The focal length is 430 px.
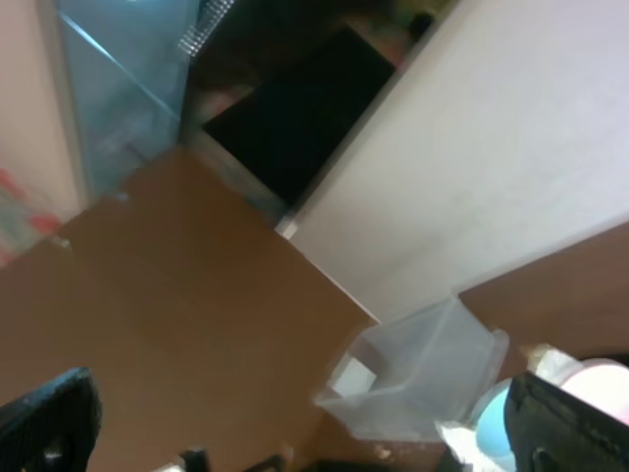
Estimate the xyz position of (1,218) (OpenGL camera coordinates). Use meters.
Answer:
(-1.685, 0.095, -2.216)

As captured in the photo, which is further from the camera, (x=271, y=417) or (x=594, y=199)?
(x=271, y=417)

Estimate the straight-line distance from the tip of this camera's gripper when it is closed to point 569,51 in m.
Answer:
0.58

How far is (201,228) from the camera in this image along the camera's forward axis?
1.08 m

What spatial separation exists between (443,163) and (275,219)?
1.874 feet

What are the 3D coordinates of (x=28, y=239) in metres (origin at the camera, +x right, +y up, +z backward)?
(-1.548, -0.018, -2.230)

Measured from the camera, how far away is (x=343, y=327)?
113.1 cm

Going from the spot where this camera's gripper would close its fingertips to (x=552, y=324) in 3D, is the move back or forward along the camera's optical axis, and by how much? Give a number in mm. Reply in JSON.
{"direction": "forward", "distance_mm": 464}

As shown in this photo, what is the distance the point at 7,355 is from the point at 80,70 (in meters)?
0.90

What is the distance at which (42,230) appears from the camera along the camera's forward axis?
7.477 ft

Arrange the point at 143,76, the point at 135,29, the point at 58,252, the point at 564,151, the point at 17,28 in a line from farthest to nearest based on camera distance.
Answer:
1. the point at 17,28
2. the point at 143,76
3. the point at 135,29
4. the point at 58,252
5. the point at 564,151

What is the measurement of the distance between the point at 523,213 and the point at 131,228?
0.84 m

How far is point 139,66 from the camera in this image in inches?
43.67

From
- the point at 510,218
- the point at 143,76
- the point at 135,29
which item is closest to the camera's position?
the point at 510,218

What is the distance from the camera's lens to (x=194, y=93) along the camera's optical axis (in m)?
1.14

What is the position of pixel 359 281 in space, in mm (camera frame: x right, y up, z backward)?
(114, -116, -1094)

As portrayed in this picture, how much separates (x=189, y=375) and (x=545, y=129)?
2.721 feet

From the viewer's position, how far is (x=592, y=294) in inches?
21.03

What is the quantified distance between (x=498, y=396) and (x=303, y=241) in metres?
0.76

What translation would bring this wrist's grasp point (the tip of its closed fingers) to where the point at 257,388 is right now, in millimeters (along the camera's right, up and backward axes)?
(-130, -320, -889)

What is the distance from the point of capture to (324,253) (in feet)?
3.64

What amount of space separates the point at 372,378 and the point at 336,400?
4.32 inches

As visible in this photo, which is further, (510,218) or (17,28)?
(17,28)

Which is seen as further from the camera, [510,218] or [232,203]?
[232,203]

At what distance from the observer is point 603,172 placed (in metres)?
0.58

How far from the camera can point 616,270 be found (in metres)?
0.53

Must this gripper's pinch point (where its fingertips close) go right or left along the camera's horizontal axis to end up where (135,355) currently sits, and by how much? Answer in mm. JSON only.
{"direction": "left", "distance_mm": 388}
